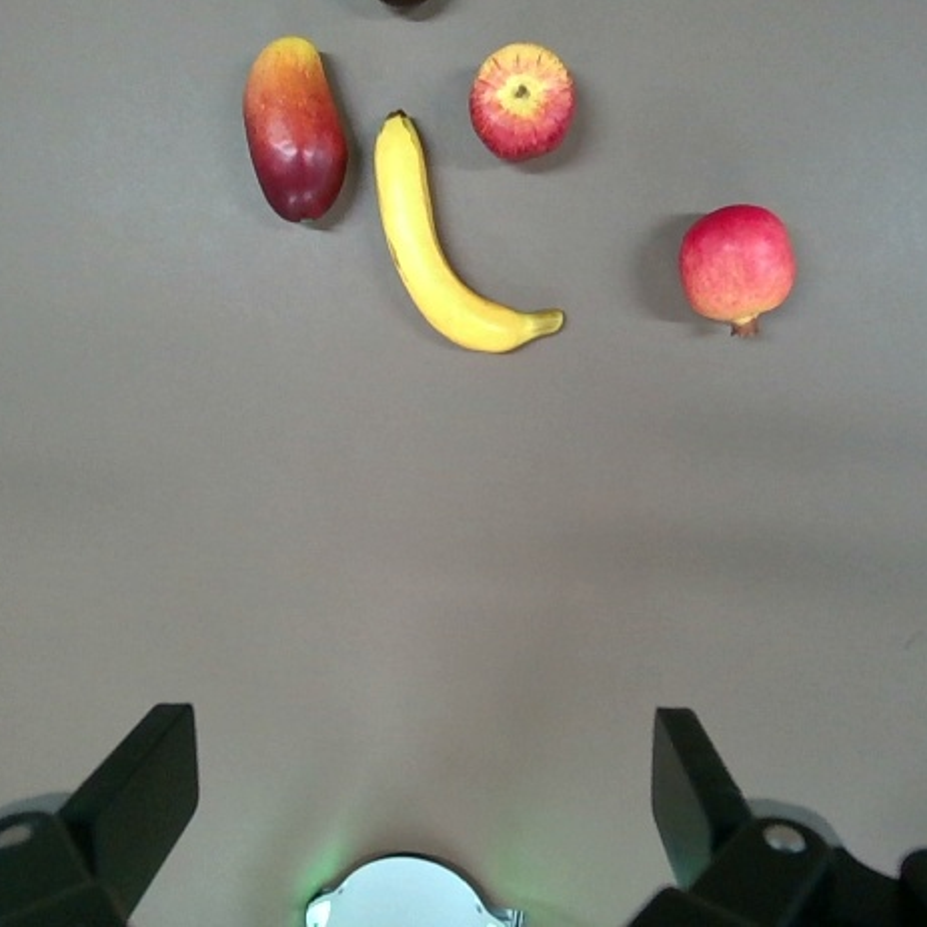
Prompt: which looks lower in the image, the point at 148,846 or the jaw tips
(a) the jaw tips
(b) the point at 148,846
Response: b

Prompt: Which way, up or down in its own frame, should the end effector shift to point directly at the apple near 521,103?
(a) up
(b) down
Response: a

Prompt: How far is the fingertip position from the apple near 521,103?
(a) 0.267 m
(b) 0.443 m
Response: b

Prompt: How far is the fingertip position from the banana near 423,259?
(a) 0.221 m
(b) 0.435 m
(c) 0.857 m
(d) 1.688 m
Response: b

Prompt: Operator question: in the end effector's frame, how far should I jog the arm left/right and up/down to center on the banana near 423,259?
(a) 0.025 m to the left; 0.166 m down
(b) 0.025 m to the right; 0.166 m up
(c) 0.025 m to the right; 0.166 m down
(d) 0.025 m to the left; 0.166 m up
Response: d

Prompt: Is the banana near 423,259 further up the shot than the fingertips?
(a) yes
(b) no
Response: a

